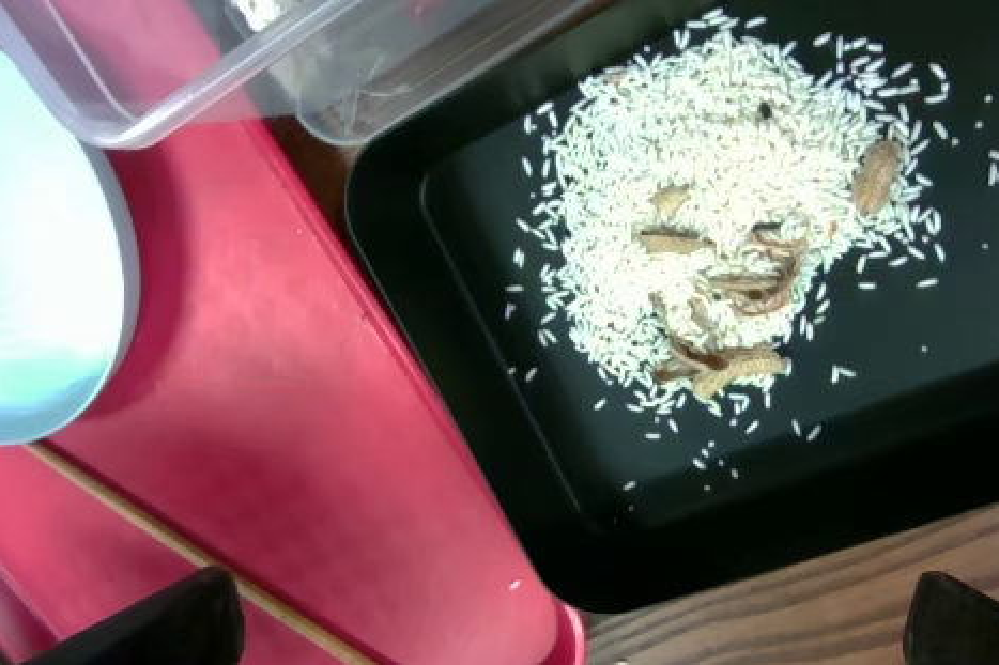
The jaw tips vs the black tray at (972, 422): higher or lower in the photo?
lower
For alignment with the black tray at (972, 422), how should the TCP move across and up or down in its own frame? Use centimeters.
right by 14.1 cm; down by 5.5 cm
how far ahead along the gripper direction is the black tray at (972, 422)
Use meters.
0.142 m
